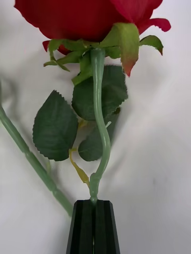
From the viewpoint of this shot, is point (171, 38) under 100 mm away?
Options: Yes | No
No
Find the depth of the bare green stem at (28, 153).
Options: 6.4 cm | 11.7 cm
11.7 cm
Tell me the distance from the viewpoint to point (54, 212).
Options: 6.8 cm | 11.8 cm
11.8 cm
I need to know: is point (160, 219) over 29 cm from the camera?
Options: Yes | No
No
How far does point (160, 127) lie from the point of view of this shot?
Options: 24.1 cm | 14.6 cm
14.6 cm
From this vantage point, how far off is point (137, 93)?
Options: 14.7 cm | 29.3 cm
14.7 cm
